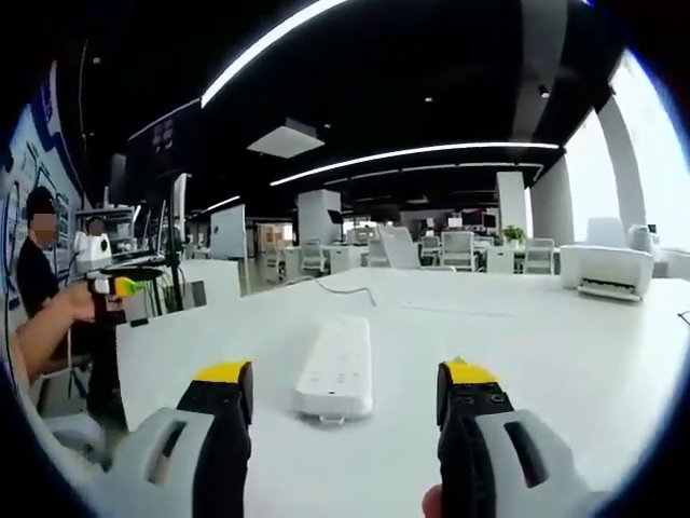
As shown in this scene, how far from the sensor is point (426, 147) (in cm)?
358.3

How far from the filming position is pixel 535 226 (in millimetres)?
4127

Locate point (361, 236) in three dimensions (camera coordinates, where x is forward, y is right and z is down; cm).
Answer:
(511.6, 39.2, -58.6)

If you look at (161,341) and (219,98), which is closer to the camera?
(161,341)

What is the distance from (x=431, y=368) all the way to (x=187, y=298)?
7.042 feet

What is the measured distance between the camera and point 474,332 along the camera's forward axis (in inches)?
13.83

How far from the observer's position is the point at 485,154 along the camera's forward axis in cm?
386.3

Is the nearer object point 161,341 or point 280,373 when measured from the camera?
point 280,373

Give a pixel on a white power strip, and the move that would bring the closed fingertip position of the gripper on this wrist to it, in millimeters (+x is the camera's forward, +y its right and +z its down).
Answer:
(337, 371), offset (90, -18, 58)

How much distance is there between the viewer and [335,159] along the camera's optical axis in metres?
4.33

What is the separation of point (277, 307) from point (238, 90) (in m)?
2.77

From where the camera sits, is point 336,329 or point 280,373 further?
point 336,329

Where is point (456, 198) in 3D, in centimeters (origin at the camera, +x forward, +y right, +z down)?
(459.0, 255.9, -147.8)

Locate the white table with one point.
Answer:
(561, 356)

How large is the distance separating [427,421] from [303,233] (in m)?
5.09

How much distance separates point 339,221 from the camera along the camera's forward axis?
4887mm

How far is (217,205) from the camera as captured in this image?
14.921 ft

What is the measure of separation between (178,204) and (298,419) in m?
3.59

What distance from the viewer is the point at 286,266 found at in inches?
178.65
